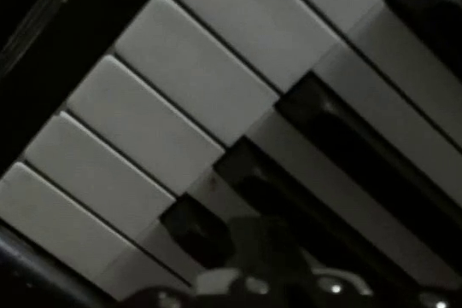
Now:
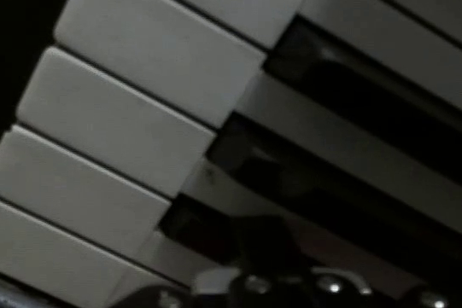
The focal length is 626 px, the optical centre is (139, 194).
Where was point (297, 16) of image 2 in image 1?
[310, 72]
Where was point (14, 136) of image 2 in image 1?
[60, 119]
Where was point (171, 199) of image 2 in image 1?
[176, 196]
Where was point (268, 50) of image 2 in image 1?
[282, 94]
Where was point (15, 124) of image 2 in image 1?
[63, 110]
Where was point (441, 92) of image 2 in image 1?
[408, 154]
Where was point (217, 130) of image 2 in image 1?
[227, 148]
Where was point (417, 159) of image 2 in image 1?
[379, 202]
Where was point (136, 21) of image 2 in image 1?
[183, 49]
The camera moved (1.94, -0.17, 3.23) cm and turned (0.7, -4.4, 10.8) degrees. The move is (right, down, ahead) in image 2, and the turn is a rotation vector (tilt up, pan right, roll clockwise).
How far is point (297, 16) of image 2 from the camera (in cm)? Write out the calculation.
Match in image 1: (310, 72)
Lens distortion: small
Corrected for the turn = (310, 72) rotated by (-0.7, 4.4, -10.8) degrees = (336, 42)
Parallax in x = 336 - 297 = 39 px
Pixels from centre = 336 - 139 = 197 px
Depth = (focal length · move right - pixels from centre · move ahead) / parallax = (626 · 1.94 - 197 · 3.23) / 39 = (1214.44 - 636.31) / 39 = 578.13 / 39 = 14.8 cm
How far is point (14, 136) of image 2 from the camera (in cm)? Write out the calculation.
Match in image 1: (60, 119)
Lens distortion: small
Corrected for the turn = (60, 119) rotated by (-0.7, 4.4, -10.8) degrees = (96, 139)
Parallax in x = 96 - 14 = 82 px
Pixels from centre = 96 - 139 = -43 px
Depth = (focal length · move right - pixels from centre · move ahead) / parallax = (626 · 1.94 - (-43) · 3.23) / 82 = (1214.44 - (-138.89)) / 82 = 1353.33 / 82 = 16.5 cm
